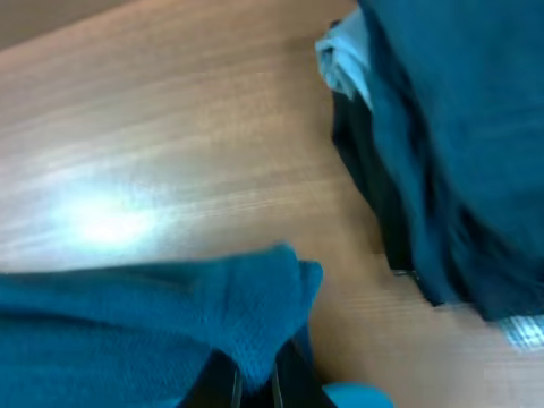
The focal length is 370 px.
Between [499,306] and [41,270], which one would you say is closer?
[499,306]

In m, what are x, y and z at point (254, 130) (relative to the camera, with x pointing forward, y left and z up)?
(0.361, 0.017, 0.072)

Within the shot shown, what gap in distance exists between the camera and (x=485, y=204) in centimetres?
22.0

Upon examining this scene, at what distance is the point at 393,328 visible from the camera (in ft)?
1.05

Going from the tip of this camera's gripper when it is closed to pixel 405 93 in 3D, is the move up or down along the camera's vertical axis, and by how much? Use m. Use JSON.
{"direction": "up", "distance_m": 0.109}

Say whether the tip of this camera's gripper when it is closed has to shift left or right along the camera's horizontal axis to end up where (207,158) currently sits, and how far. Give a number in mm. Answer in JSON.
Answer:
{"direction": "left", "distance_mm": 62}

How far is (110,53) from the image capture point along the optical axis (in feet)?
1.33

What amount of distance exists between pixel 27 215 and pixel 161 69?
0.23m

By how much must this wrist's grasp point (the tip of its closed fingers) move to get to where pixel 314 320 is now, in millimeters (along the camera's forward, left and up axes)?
(241, -41, -71)

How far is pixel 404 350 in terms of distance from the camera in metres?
0.32

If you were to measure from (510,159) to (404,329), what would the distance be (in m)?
0.17

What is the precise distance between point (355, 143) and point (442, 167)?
9.9 cm

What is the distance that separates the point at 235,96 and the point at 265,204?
0.11 meters

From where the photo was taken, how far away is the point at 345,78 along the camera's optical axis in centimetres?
27.5

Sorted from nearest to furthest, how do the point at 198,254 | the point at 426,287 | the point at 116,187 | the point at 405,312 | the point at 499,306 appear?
1. the point at 499,306
2. the point at 426,287
3. the point at 405,312
4. the point at 198,254
5. the point at 116,187

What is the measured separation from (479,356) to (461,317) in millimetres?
33

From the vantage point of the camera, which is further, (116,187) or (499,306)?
(116,187)

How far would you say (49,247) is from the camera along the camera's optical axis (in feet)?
1.32

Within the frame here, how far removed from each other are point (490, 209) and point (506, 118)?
0.06 m

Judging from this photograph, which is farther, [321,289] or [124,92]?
[124,92]

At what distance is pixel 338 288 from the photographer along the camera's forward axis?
0.33 meters

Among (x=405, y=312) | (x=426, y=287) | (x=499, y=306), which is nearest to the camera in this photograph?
(x=499, y=306)

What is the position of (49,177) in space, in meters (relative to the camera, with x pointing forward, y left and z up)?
(0.411, 0.254, 0.030)

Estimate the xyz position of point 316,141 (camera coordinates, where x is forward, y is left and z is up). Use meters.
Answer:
(0.347, -0.042, 0.059)

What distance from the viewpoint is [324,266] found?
1.106 feet

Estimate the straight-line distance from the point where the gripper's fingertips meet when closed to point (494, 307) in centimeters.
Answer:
20.7

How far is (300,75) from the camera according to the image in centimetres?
35.5
